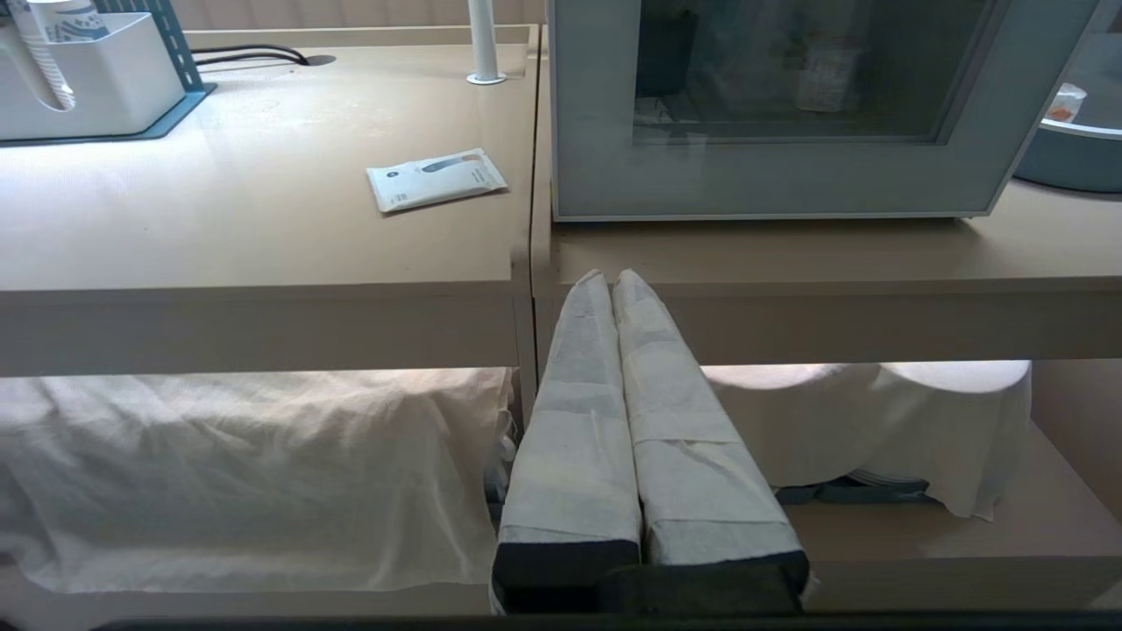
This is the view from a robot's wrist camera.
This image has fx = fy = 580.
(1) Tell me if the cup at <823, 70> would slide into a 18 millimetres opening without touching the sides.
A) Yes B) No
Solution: B
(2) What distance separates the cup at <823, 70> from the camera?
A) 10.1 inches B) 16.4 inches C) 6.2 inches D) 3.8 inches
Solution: B
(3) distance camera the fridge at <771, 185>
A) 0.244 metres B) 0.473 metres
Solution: B
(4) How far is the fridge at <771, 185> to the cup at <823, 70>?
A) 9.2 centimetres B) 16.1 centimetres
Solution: A
